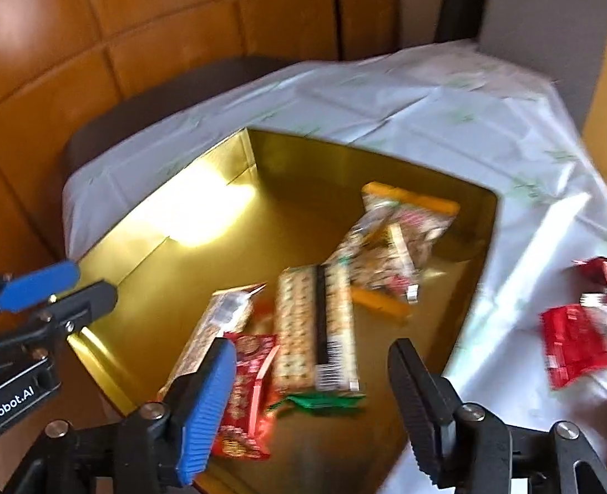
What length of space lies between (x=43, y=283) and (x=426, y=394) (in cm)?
20.1

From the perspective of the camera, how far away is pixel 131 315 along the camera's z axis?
267 millimetres

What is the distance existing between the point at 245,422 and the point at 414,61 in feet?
2.42

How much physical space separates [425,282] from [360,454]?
138 mm

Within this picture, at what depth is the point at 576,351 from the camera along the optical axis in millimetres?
179

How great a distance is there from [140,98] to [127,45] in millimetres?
161

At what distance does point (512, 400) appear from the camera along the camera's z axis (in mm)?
179

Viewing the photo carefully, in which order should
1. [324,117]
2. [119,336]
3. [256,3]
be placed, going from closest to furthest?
1. [119,336]
2. [324,117]
3. [256,3]

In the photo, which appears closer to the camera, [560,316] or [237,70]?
[560,316]

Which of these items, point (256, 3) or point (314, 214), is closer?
point (314, 214)

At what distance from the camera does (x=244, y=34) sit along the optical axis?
0.87 meters

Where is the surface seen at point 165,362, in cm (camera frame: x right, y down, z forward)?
(-10.5, 8.7, 23.5)

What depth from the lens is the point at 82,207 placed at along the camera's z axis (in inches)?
15.83

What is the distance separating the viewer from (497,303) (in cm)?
23.0

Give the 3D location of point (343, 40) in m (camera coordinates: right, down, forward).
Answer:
(0.143, -0.764, 1.096)

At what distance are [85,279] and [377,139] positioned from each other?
14.12 inches

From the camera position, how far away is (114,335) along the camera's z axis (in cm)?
25.5

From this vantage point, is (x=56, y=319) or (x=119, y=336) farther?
(x=119, y=336)

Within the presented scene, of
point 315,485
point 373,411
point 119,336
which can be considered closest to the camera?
point 315,485

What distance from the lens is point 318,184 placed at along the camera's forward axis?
0.35 m

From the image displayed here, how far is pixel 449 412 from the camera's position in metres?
0.07

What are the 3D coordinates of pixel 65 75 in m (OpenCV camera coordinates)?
(-0.579, -0.419, 0.602)

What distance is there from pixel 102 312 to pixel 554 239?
0.36 metres
